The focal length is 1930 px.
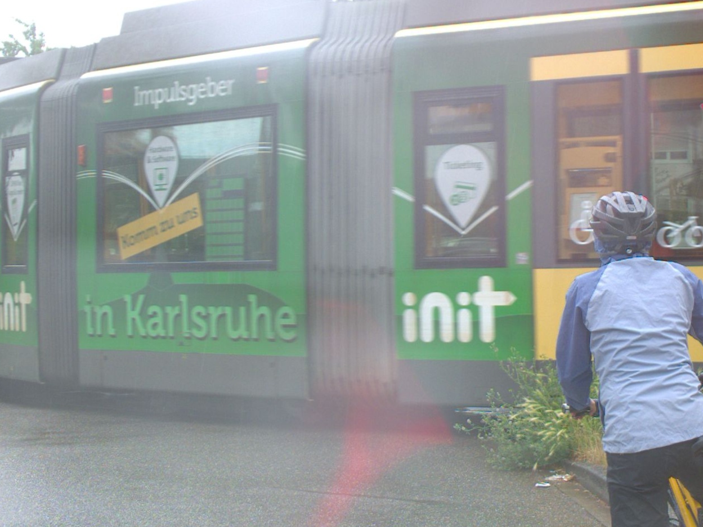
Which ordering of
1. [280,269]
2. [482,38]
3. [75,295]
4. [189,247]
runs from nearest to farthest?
[482,38], [280,269], [189,247], [75,295]

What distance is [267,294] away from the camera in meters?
14.9

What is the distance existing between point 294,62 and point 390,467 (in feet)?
12.2

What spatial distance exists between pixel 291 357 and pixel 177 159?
7.07 feet

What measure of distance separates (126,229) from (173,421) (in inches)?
66.4

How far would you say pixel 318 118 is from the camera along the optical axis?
14609 mm

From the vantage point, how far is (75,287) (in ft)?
55.7

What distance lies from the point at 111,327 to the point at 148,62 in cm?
227

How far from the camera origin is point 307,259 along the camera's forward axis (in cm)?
1471

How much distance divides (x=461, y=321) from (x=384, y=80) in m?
1.88

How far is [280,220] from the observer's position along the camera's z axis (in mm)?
14792

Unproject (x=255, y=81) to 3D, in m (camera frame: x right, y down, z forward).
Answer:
(-0.75, -1.40, 14.95)

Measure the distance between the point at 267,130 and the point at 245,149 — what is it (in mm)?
356

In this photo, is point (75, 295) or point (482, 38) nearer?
point (482, 38)

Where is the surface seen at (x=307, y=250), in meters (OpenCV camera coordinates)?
(-0.34, -0.10, 14.72)

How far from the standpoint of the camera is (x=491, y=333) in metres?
13.7

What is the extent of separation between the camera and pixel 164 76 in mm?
15933

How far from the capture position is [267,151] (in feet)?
49.3

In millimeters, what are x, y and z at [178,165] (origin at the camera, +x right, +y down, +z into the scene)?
(-1422, -802, 15820)

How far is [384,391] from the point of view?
14262mm

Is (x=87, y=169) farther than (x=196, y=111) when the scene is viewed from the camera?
Yes

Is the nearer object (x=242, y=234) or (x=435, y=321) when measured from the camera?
(x=435, y=321)

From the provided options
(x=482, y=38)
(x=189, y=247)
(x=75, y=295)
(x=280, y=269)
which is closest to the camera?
(x=482, y=38)
